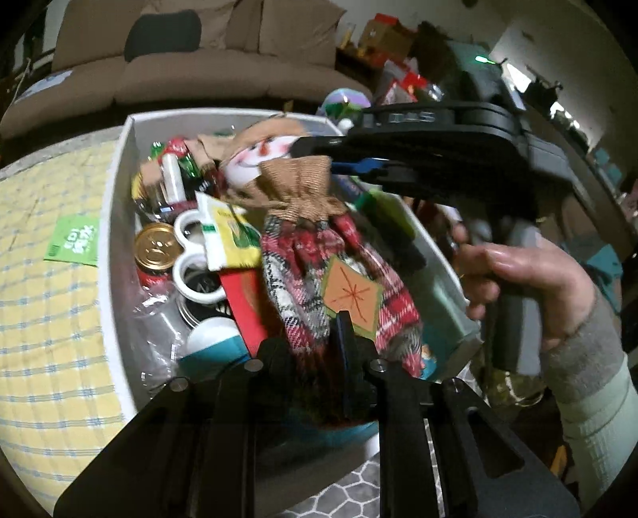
Pixel (290, 238) and pixel (459, 309): how much farther off is the second one? Give it in centimetres.
9.3
How far away does pixel (520, 279) sit from the point where this was shot? Give it in centimetres.
9.6
Nearer to camera: pixel (124, 311), or pixel (165, 258)?
pixel (124, 311)
Is the separation between pixel (439, 258) and the camera under 49 cm?
yes
